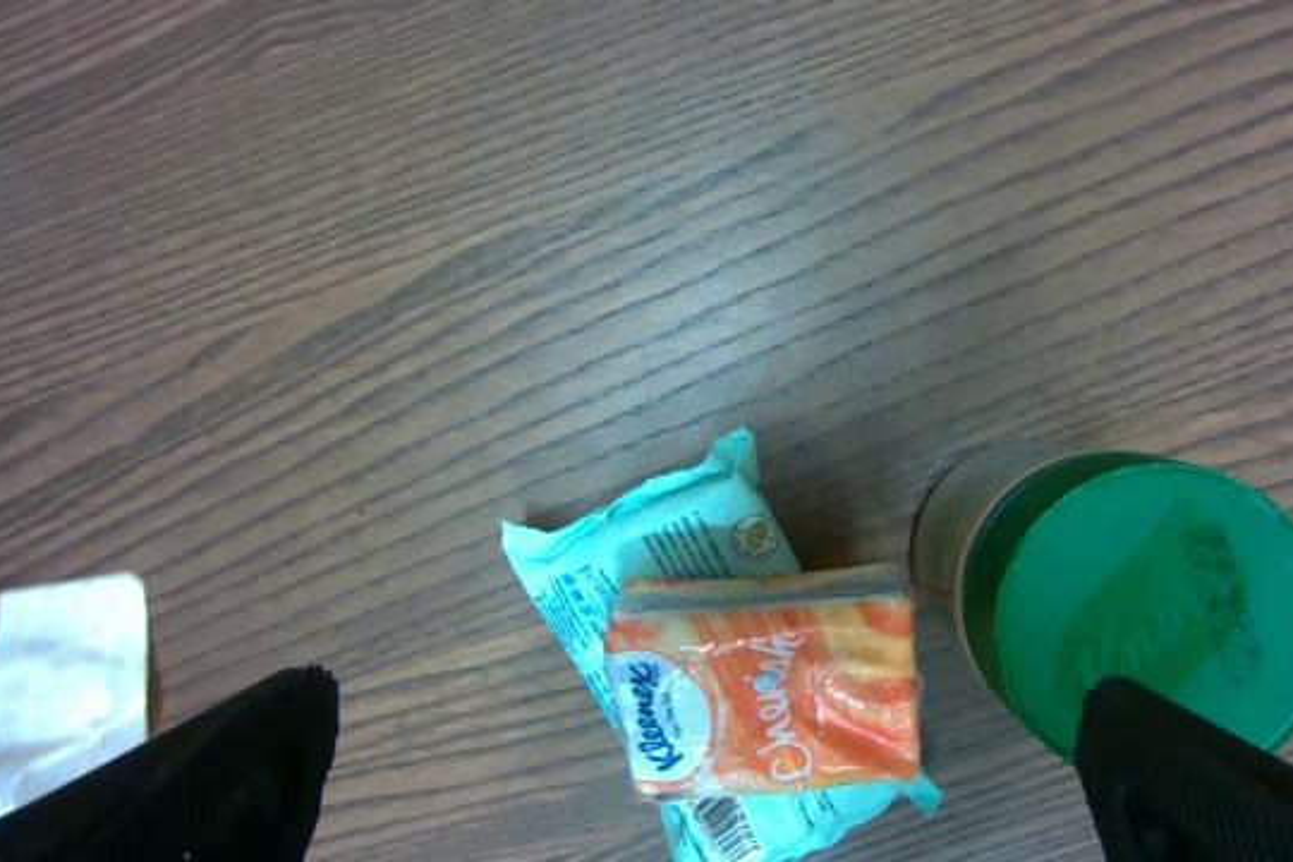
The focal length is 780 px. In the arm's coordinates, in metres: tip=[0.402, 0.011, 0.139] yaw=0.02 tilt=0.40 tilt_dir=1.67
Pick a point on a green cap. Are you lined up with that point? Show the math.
Green cap: pixel (1162, 585)
Going straight down, the gripper lands at: (728, 547)
Gap right in the picture ≈ 0.086 m
Gap up in the picture ≈ 0.002 m
Picture right, in the arm's axes = (cos(yaw), sin(yaw)) = (cos(0.02), sin(0.02)) = (1.000, 0.020)
Picture up, in the arm's axes = (-sin(yaw), cos(yaw)) = (-0.020, 1.000)
Move = gap right × picture right + gap up × picture up = 0.086 × (1.000, 0.020) + 0.002 × (-0.020, 1.000) = (0.086, 0.004) m
Goal = tip + move = (0.402, 0.011) + (0.086, 0.004) = (0.488, 0.015) m
Distance to move = √(0.086² + 0.004²) = 0.086 m
Lined up (within 0.02 m)? 0.086 ≥ 0.02, so no
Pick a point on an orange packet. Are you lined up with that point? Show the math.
Orange packet: pixel (757, 666)
Going straight down, the gripper lands at: (728, 547)
Gap right in the picture ≈ 0.007 m
Gap up in the picture ≈ -0.025 m
Picture right, in the arm's axes = (cos(yaw), sin(yaw)) = (cos(0.02), sin(0.02)) = (1.000, 0.020)
Picture up, in the arm's axes = (-sin(yaw), cos(yaw)) = (-0.020, 1.000)
Move = gap right × picture right + gap up × picture up = 0.007 × (1.000, 0.020) + (-0.025) × (-0.020, 1.000) = (0.007, -0.025) m
Goal = tip + move = (0.402, 0.011) + (0.007, -0.025) = (0.409, -0.014) m
Distance to move = √(0.007² + (-0.025)²) = 0.026 m
Lined up (within 0.02 m)? 0.026 ≥ 0.02, so no
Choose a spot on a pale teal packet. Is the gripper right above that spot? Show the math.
Pale teal packet: pixel (688, 527)
Going straight down, the gripper lands at: (728, 547)
Gap right in the picture ≈ -0.011 m
Gap up in the picture ≈ 0.005 m
Picture right, in the arm's axes = (cos(yaw), sin(yaw)) = (cos(0.02), sin(0.02)) = (1.000, 0.020)
Picture up, in the arm's axes = (-sin(yaw), cos(yaw)) = (-0.020, 1.000)
Move = gap right × picture right + gap up × picture up = -0.011 × (1.000, 0.020) + 0.005 × (-0.020, 1.000) = (-0.011, 0.005) m
Goal = tip + move = (0.402, 0.011) + (-0.011, 0.005) = (0.391, 0.016) m
Distance to move = √((-0.011)² + 0.005²) = 0.012 m
Lined up (within 0.02 m)? 0.012 < 0.02, so yes
